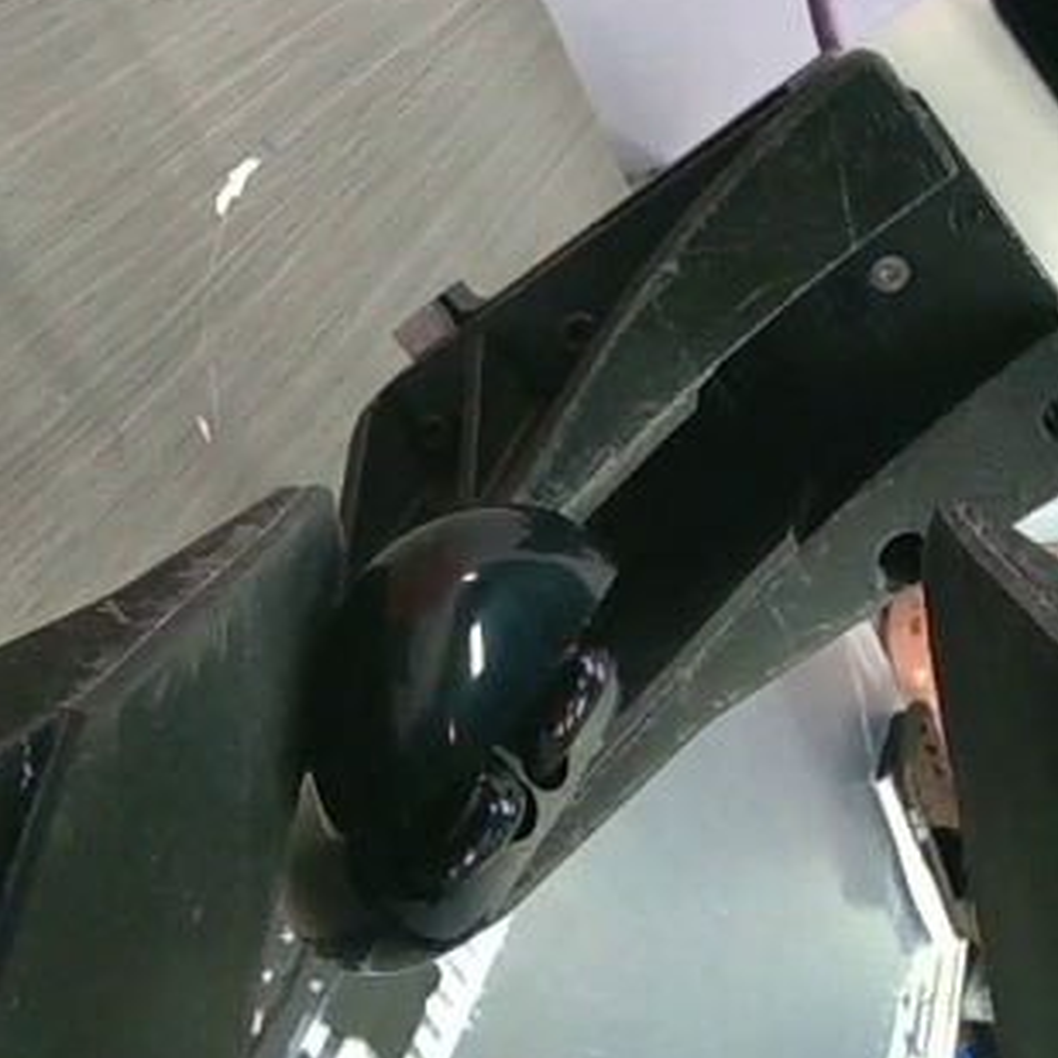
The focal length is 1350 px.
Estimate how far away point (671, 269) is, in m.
0.183
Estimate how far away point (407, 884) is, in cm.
13.3
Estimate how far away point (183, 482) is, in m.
0.420
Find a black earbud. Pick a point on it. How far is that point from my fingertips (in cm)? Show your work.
Where the fingertips would meet: at (626, 519), depth ≈ 14.9 cm
Black earbud: at (465, 695), depth ≈ 13.1 cm
Forward = object depth − fingertip depth = 13.1 − 14.9 = -1.8 cm
Right of the fingertips ≈ -1.5 cm
Down from the fingertips ≈ 1.5 cm
Distance = √(forward² + right² + down²) = √((-1.8)² + (-1.5)² + 1.5²) = 2.8 cm
